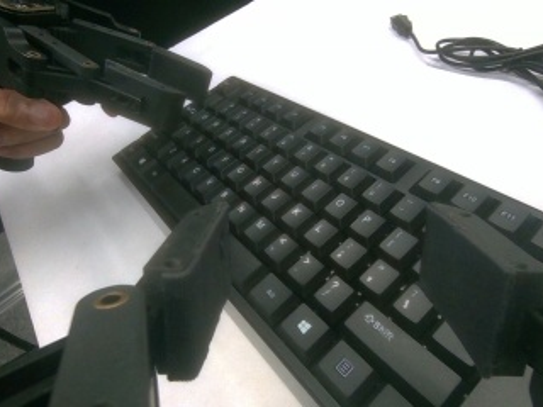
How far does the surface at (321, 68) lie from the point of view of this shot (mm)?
340

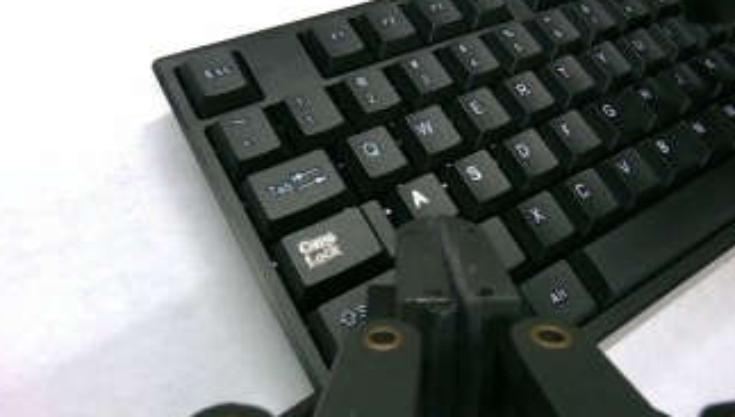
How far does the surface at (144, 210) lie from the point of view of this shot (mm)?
142

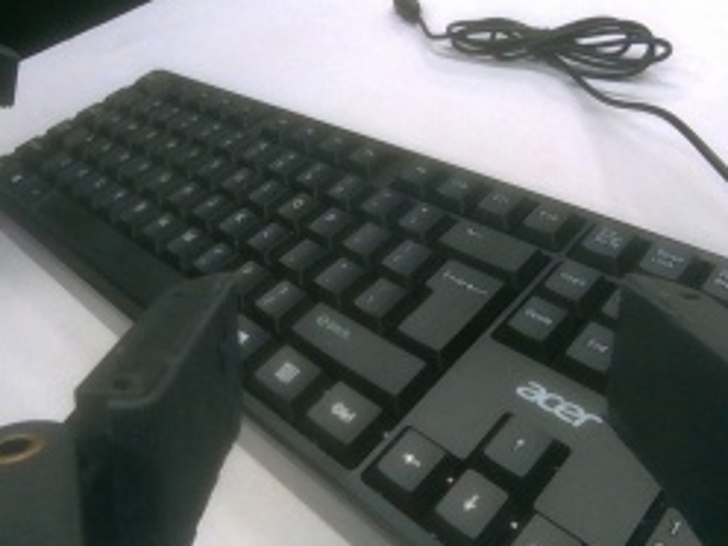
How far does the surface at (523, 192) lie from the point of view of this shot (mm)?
234

